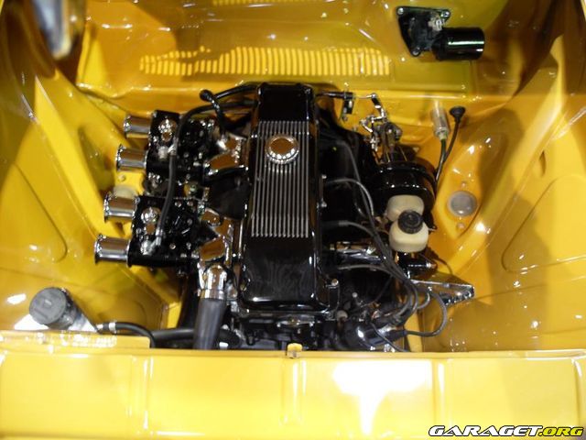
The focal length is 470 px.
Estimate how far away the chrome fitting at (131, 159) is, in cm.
99.3
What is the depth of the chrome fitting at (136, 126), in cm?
103.9
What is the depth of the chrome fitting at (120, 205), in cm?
93.0
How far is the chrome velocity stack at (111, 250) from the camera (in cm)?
90.5
